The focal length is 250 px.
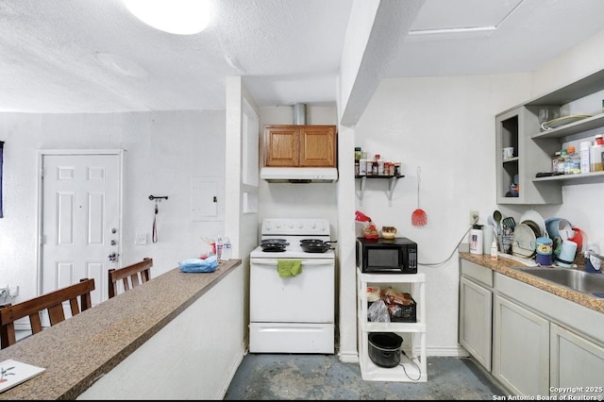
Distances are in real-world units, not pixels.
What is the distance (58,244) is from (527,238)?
4718 millimetres

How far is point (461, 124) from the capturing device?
7.84 feet

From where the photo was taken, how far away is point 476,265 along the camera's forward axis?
6.96 feet

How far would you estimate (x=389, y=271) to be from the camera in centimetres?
204

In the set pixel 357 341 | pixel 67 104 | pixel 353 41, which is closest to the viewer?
pixel 353 41

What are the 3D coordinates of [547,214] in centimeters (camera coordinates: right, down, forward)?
(210, 12, 215)

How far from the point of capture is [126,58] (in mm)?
1950

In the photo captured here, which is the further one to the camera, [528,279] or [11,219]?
[11,219]

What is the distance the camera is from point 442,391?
188 centimetres

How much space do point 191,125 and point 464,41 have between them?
279 cm

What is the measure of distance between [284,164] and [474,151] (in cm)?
181

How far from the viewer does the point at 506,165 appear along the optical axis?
230 cm

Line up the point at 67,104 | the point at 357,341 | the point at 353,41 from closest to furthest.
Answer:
the point at 353,41 → the point at 357,341 → the point at 67,104

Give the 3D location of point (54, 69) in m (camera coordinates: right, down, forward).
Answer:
(-2.06, -1.10, 2.10)

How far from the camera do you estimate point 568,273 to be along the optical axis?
1780 mm

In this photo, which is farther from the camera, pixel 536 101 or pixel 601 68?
pixel 536 101

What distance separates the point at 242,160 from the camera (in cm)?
221

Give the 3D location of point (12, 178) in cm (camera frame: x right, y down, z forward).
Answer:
(-338, -26, 294)

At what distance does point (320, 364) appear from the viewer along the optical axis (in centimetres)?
213

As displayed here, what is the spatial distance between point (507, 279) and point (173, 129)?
3.53 metres

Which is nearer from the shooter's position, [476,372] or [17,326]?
[476,372]

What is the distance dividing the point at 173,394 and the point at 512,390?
6.91ft

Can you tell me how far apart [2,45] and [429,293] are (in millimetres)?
3878
